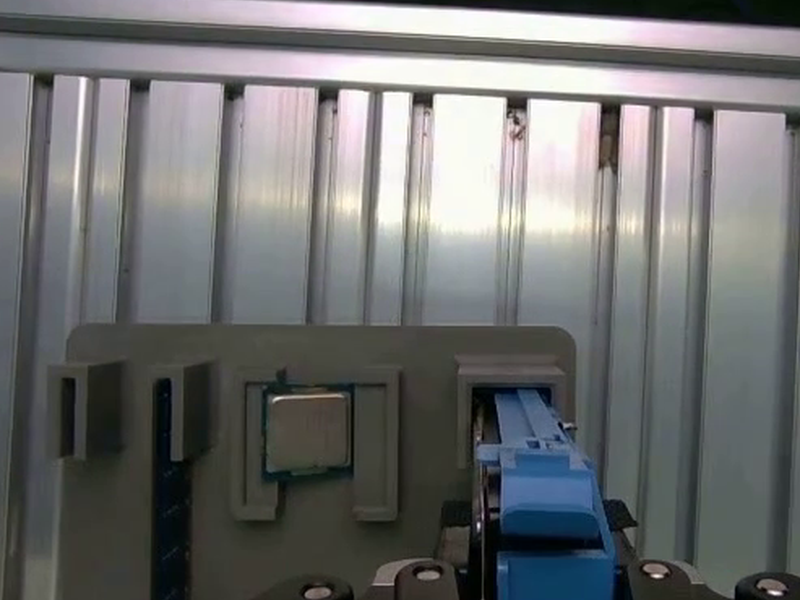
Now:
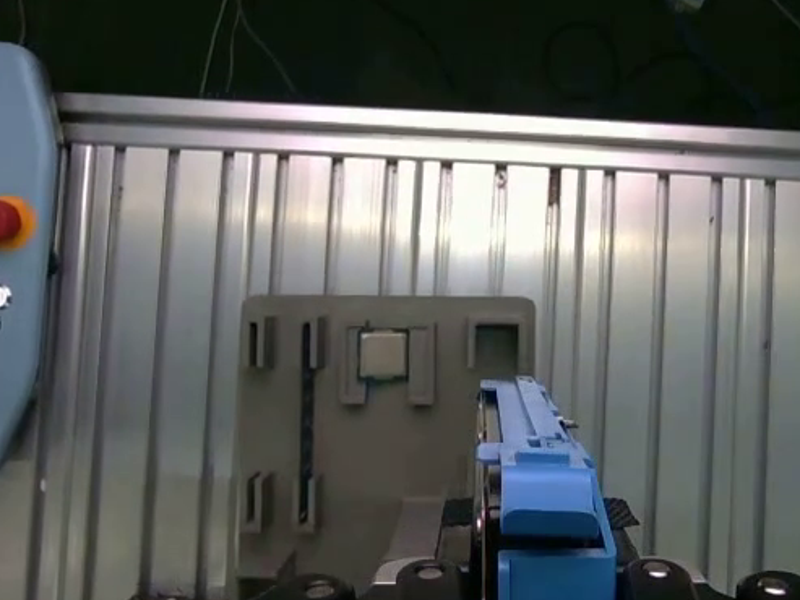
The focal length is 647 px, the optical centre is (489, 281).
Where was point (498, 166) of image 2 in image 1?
[512, 101]
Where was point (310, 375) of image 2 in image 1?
[176, 470]
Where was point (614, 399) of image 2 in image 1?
[710, 502]
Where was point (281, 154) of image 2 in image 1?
[136, 81]
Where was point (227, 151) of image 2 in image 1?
[42, 75]
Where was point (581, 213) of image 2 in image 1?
[655, 182]
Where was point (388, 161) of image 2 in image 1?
[322, 91]
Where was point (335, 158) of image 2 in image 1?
[229, 86]
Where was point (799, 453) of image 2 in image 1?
out of view
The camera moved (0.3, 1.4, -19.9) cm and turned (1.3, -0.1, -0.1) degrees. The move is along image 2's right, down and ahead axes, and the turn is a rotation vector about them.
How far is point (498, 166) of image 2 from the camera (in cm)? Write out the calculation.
Same point in image 1: (512, 101)
Lens distortion: small
With the camera's turn undone = (512, 101) rotated by (-1.3, 0.1, 0.1) degrees = (513, 117)
Disparity in y = 117 - 166 = -49 px
Pixels from centre = 117 - 281 = -164 px
Depth = (focal length * move down - pixels from centre * move ahead) / disparity = (647 * 1.4 - (-164) * (-19.9)) / (-49) = (905.8 - 3263.6) / (-49) = -2357.8 / (-49) = 48.1 cm
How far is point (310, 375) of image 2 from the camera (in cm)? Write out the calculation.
Same point in image 1: (176, 470)
Lens distortion: small
With the camera's turn undone = (176, 470) rotated by (-1.3, 0.1, 0.1) degrees = (175, 485)
Disparity in x = 175 - 310 = -135 px
Pixels from centre = 175 - 489 = -314 px
Depth = (focal length * move right - pixels from centre * move ahead) / disparity = (647 * 0.3 - (-314) * (-19.9)) / (-135) = (194.1 - 6248.6) / (-135) = -6054.5 / (-135) = 44.8 cm
